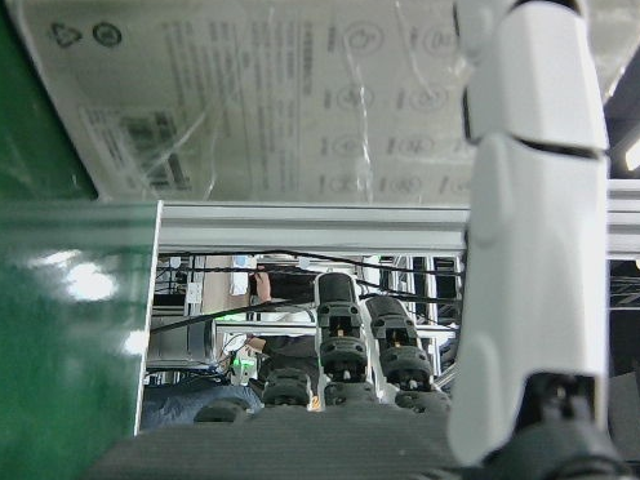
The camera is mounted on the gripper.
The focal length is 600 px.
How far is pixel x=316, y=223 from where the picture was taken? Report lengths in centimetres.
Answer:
48.4 centimetres
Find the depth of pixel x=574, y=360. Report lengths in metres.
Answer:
0.069 metres
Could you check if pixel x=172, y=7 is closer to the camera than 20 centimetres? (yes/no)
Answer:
yes
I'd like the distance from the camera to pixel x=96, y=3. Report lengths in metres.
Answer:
0.142 metres
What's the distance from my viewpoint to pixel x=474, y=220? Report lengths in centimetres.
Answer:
7.9 centimetres
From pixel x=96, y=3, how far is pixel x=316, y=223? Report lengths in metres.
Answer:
0.348 metres
